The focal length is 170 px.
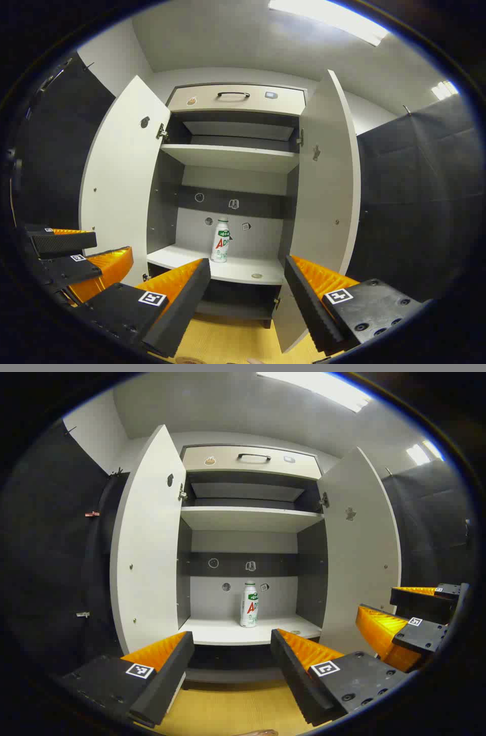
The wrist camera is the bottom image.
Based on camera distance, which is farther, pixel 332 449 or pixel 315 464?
pixel 332 449

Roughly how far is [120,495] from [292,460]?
1.12 m

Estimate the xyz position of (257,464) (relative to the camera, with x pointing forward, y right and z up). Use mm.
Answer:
(494, 56, 357)

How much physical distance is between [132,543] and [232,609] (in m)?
0.59

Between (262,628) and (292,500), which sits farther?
(292,500)

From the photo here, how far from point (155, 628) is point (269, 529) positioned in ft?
1.98

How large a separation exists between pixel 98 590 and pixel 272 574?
1.04 metres

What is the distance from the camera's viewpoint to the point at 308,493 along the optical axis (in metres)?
0.59

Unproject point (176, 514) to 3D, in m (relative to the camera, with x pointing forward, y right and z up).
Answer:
(0.419, -0.187, 0.129)

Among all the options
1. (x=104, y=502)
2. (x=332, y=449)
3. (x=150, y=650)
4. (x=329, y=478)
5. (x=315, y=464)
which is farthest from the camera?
(x=332, y=449)

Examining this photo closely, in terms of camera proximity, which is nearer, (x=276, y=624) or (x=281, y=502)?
(x=276, y=624)

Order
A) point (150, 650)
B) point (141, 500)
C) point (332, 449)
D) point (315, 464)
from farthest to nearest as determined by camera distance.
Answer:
point (332, 449) → point (315, 464) → point (141, 500) → point (150, 650)

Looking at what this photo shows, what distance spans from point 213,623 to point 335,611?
1.475ft

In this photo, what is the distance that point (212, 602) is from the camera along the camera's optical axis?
69.4 cm

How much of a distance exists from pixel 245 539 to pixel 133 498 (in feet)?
1.86

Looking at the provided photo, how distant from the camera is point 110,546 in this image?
78.0 centimetres

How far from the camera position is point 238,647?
2.246ft

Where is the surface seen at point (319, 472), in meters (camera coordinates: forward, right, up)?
(0.509, 0.307, 0.359)

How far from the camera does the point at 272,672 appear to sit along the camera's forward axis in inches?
17.94

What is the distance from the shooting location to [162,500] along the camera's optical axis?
315 millimetres

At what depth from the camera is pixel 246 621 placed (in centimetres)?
55.6

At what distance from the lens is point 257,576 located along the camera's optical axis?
0.72 meters

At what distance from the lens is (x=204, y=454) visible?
48.6 cm
